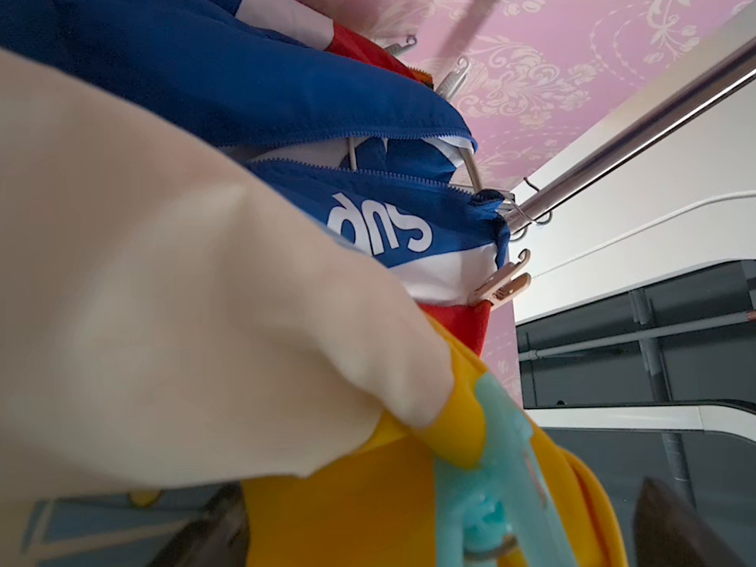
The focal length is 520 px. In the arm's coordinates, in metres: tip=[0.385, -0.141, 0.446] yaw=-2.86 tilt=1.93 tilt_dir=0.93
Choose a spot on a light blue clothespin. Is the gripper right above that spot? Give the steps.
Light blue clothespin: pixel (498, 525)
Spot straight below the gripper: (444, 504)
Gap right in the picture ≈ 0.002 m
Gap up in the picture ≈ 0.004 m
Picture right, in the arm's axes = (cos(yaw), sin(yaw)) = (cos(-2.86), sin(-2.86)) = (-0.961, -0.278)
Picture up, in the arm's axes = (-sin(yaw), cos(yaw)) = (0.278, -0.961)
Move = gap right × picture right + gap up × picture up = 0.002 × (-0.961, -0.278) + 0.004 × (0.278, -0.961) = (-0.001, -0.004) m
Target = tip + move = (0.385, -0.141) + (-0.001, -0.004) = (0.384, -0.145) m
Length of the move = √((-0.001)² + (-0.004)²) = 0.004 m
Lined up (within 0.02 m)? 0.004 < 0.02, so yes
